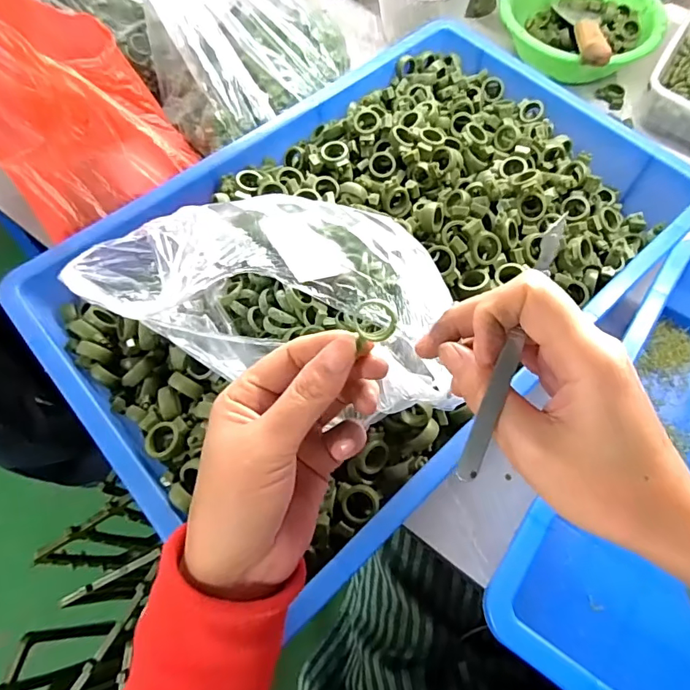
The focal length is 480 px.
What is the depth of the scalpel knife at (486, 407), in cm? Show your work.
Opposite edges: (519, 330), (463, 480)
Actual span across the line of sight ≈ 6.9 cm
Span in the image = √((519 - 463)² + (480 - 330)²) = 160 px
Distance = focal length · actual span / span in the image = 480 · 6.9 / 160 = 20.7 cm
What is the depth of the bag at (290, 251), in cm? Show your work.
Opposite edges: (59, 278), (458, 400)
Actual span across the line of sight ≈ 27.8 cm
Span in the image = √((458 - 59)² + (400 - 278)²) = 417 px
Distance = focal length · actual span / span in the image = 480 · 27.8 / 417 = 32.0 cm
